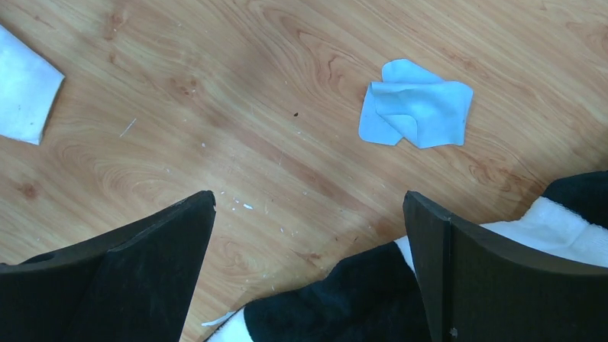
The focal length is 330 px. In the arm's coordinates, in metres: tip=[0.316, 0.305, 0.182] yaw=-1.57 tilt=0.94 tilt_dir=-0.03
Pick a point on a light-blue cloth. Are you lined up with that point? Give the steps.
Light-blue cloth: pixel (417, 105)
Spot straight below the gripper: (305, 190)
Gap right in the picture ≈ 0.101 m
Gap up in the picture ≈ 0.079 m
Picture right, in the arm's axes = (cos(yaw), sin(yaw)) = (cos(-1.57), sin(-1.57)) = (0.001, -1.000)
Picture up, in the arm's axes = (-sin(yaw), cos(yaw)) = (1.000, 0.001)
Move = gap right · picture right + gap up · picture up = 0.101 · (0.001, -1.000) + 0.079 · (1.000, 0.001) = (0.079, -0.101) m
Target = tip + move = (0.316, 0.305) + (0.079, -0.101) = (0.395, 0.204) m
Length of the move = √(0.079² + (-0.101)²) = 0.128 m
Lined up (within 0.02 m)? 0.128 ≥ 0.02, so no
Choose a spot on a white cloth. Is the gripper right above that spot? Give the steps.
White cloth: pixel (30, 78)
Spot straight below the gripper: (305, 190)
Gap right in the picture ≈ -0.242 m
Gap up in the picture ≈ 0.096 m
Picture right, in the arm's axes = (cos(yaw), sin(yaw)) = (cos(-1.57), sin(-1.57)) = (0.001, -1.000)
Picture up, in the arm's axes = (-sin(yaw), cos(yaw)) = (1.000, 0.001)
Move = gap right · picture right + gap up · picture up = -0.242 · (0.001, -1.000) + 0.096 · (1.000, 0.001) = (0.096, 0.242) m
Target = tip + move = (0.316, 0.305) + (0.096, 0.242) = (0.412, 0.547) m
Length of the move = √(0.096² + 0.242²) = 0.260 m
Lined up (within 0.02 m)? 0.260 ≥ 0.02, so no
